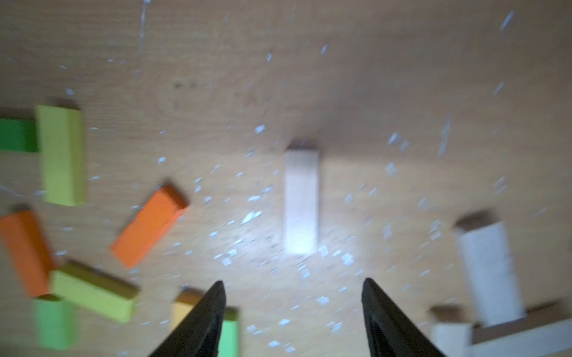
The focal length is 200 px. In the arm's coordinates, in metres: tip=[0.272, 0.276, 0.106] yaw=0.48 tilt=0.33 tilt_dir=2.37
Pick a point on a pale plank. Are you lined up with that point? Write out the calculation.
Pale plank: pixel (301, 197)
Spot straight below the gripper: (299, 220)
Error right in the picture ≈ 0.001 m
Error up in the picture ≈ 0.020 m
Picture right, in the arm's axes = (cos(yaw), sin(yaw)) = (cos(0.48), sin(0.48)) = (0.887, 0.462)
Picture up, in the arm's axes = (-sin(yaw), cos(yaw)) = (-0.462, 0.887)
Move = error right × picture right + error up × picture up = 0.001 × (0.887, 0.462) + 0.020 × (-0.462, 0.887) = (-0.008, 0.018) m
Target = tip + move = (0.272, 0.276) + (-0.008, 0.018) = (0.264, 0.294) m
Length of the move = √((-0.008)² + 0.018²) = 0.01970 m
Lined up (within 0.02 m)? 0.01970 < 0.02, so yes
